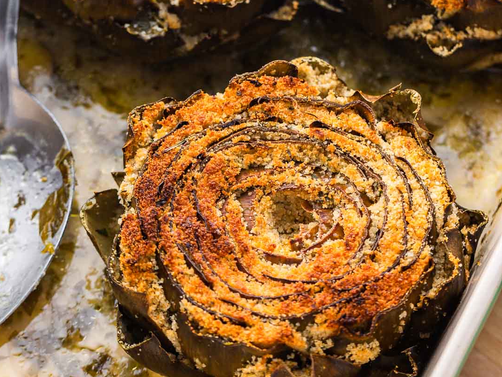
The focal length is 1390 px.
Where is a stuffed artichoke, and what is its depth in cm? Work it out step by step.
Position in the image: (282, 243)
Edge pixels: (84, 221), (470, 263)
Size in the image = √((470 - 84)² + (263 - 221)²) = 388 px
Actual size ≈ 11.0 cm
Depth = focal length × actual size / size in the image = 1390 × 11.0 / 388 = 39.4 cm
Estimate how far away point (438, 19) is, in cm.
44.0
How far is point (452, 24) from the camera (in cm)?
44.0
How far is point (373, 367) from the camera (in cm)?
38.0
